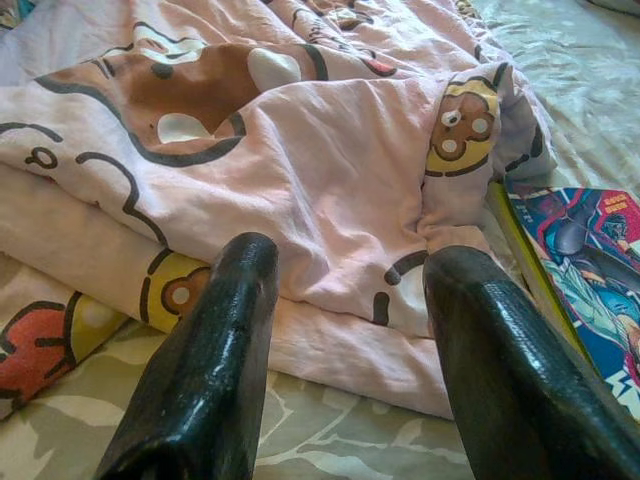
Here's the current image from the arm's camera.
> Depth check: which is nearer the camera, pixel (103, 433) or pixel (440, 133)?
pixel (103, 433)
> Depth check: which is nearer the camera, pixel (178, 177) or pixel (61, 313)?
pixel (61, 313)
> Looking at this photo, what's the depth of pixel (127, 296), in cm?
22.8
> camera to pixel (157, 251) distance pls
[cm]
23.4
> camera to pixel (240, 215) distance pls
[cm]
24.0
> How long would a straight line from pixel (61, 313) to pixel (178, 177) be, in cm?
10.0
> How far apart, point to point, are pixel (157, 251) and pixel (103, 433), in cm?
9.8
